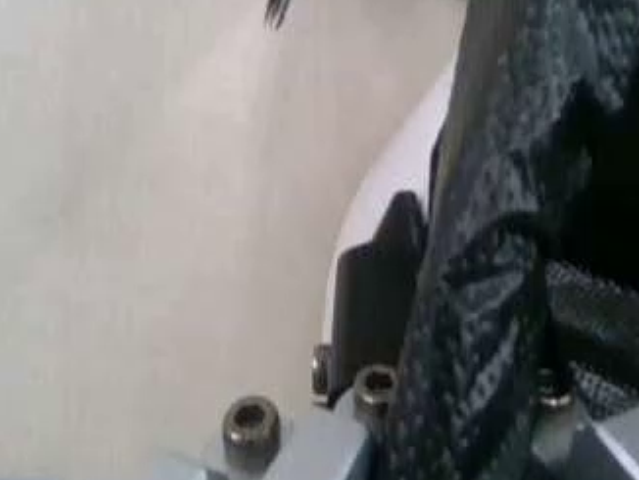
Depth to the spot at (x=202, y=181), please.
38.2 centimetres
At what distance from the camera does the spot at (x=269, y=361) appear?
45.8 centimetres
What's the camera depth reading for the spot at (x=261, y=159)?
37.9 centimetres
